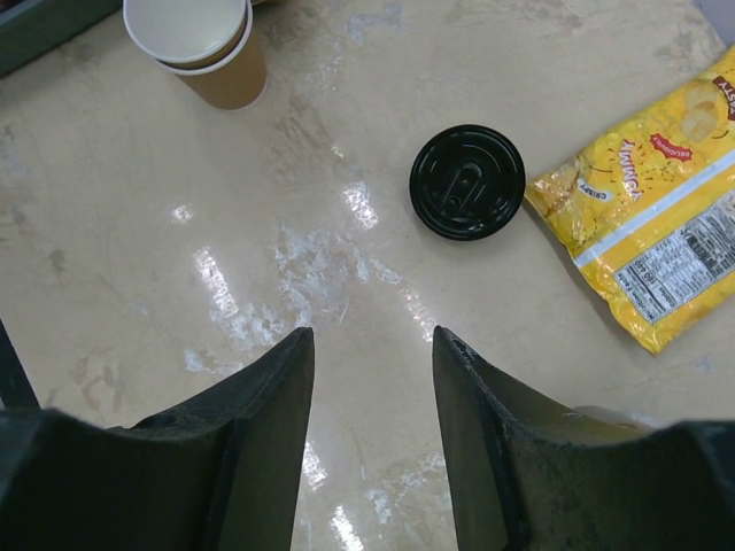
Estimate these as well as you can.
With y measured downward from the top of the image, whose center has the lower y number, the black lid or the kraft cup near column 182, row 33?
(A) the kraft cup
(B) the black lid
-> A
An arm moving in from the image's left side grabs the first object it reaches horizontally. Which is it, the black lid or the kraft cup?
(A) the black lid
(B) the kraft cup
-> B
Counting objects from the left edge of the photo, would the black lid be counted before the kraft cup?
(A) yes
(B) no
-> B
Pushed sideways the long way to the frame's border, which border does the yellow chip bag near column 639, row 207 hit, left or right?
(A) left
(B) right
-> A
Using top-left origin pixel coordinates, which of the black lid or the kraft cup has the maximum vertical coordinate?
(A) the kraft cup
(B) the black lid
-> B
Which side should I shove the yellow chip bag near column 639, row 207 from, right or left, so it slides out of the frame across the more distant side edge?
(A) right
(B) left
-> A
